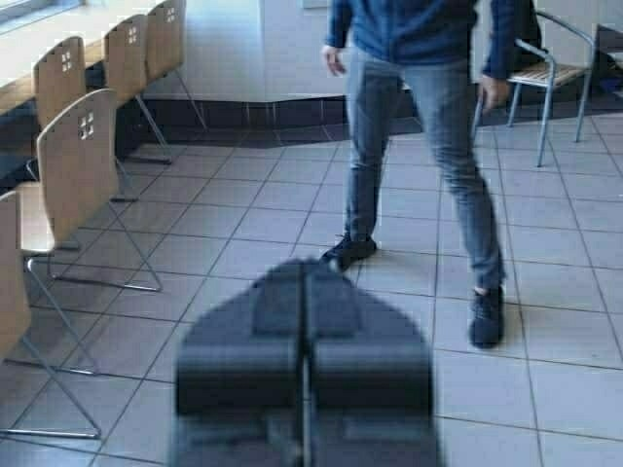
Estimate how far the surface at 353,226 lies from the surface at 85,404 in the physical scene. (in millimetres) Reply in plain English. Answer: The surface at 85,404 and the surface at 353,226 sit about 1015 millimetres from each other.
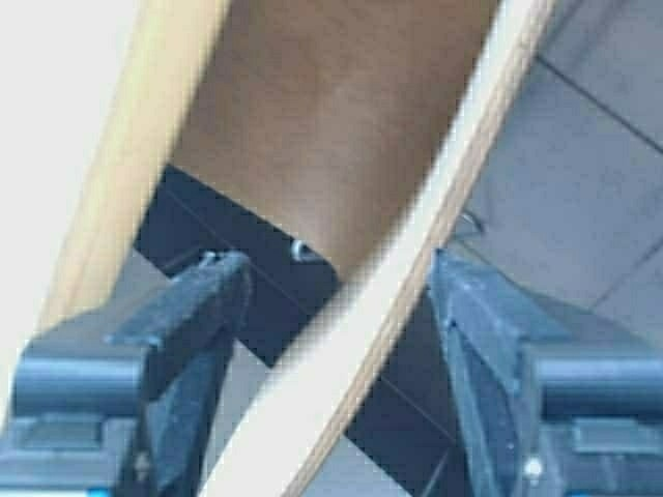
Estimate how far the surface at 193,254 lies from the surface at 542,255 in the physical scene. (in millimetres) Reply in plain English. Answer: The surface at 542,255 and the surface at 193,254 sit about 596 millimetres from each other.
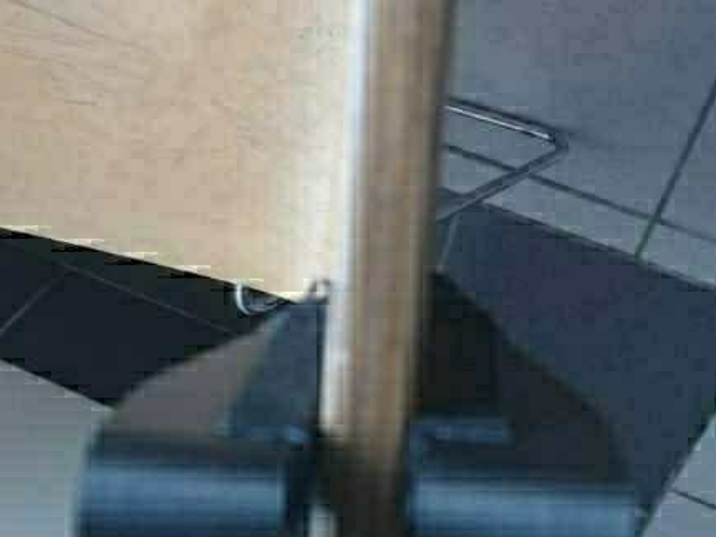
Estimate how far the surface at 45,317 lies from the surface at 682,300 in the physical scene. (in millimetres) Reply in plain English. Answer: The surface at 682,300 and the surface at 45,317 sit about 641 millimetres from each other.
